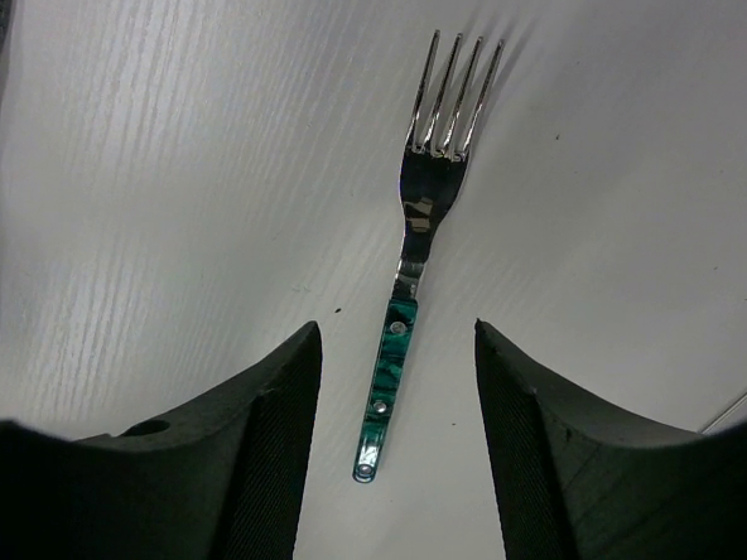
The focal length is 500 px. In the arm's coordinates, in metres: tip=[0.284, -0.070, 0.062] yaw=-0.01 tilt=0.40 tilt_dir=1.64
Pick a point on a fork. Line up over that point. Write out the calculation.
Fork: at (429, 199)
Going straight down, the gripper lands at: (399, 261)
Error right in the picture: about 0.011 m
Error up in the picture: about 0.024 m
Picture right, in the arm's axes = (cos(yaw), sin(yaw)) = (cos(-0.01), sin(-0.01)) = (1.000, -0.010)
Picture up, in the arm's axes = (-sin(yaw), cos(yaw)) = (0.010, 1.000)
Move = error right * picture right + error up * picture up = 0.011 * (1.000, -0.010) + 0.024 * (0.010, 1.000) = (0.011, 0.024) m
Target = tip + move = (0.284, -0.070) + (0.011, 0.024) = (0.295, -0.046) m
Length of the move = sqrt(0.011^2 + 0.024^2) = 0.026 m
Already lined up (within 0.02 m)? 0.026 >= 0.02, so no
